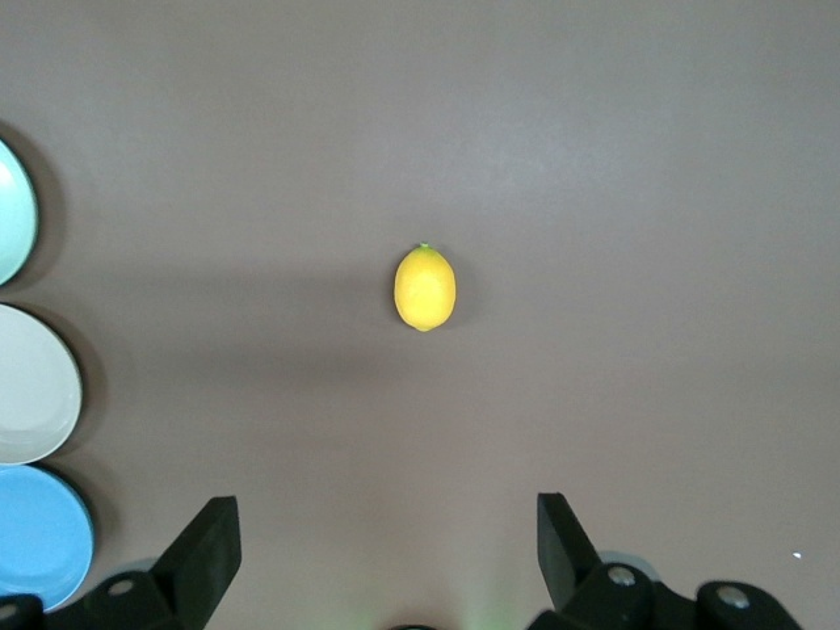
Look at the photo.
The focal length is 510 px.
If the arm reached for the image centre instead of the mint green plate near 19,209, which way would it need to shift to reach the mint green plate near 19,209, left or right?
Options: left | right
left
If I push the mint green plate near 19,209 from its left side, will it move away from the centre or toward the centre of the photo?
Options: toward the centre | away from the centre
toward the centre
